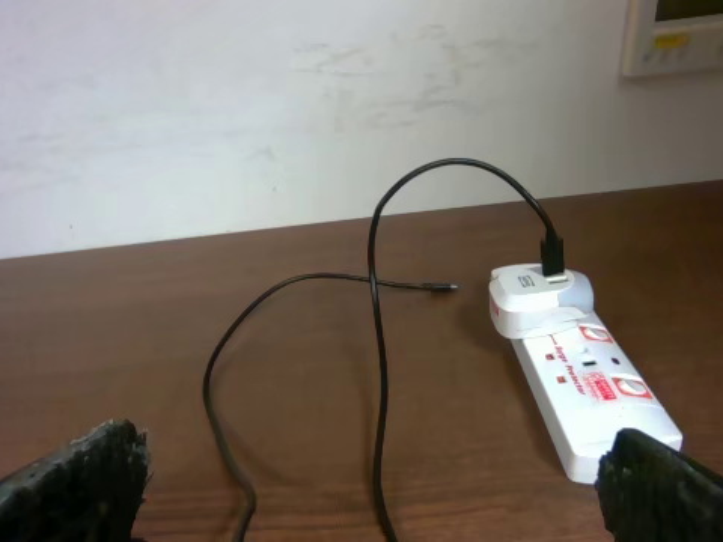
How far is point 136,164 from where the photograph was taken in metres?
0.59

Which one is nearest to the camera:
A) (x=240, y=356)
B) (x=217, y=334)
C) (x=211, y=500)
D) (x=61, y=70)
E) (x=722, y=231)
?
(x=211, y=500)

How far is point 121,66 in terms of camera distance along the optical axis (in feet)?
1.77

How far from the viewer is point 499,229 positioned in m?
0.56

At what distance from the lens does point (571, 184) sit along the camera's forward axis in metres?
0.62

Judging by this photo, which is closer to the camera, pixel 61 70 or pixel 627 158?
pixel 61 70

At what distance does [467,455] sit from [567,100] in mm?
453

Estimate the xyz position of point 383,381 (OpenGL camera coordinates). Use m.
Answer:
(0.015, -0.074, -0.329)

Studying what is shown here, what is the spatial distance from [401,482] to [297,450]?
0.07 meters

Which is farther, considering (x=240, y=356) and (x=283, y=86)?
(x=283, y=86)

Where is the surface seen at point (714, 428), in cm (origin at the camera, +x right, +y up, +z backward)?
(21.6, -9.6, -29.0)

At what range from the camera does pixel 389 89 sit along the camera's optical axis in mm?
557

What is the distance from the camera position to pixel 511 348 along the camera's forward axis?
0.38 metres

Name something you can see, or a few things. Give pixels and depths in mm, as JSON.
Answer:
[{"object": "adapter", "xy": [533, 295], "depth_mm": 338}, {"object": "wall panel", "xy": [692, 30], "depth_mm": 524}, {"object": "strip", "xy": [594, 383], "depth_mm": 300}]

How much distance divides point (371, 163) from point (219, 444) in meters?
0.38

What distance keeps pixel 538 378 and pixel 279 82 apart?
1.382 ft

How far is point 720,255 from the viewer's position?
46.2cm

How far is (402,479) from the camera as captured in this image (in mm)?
286
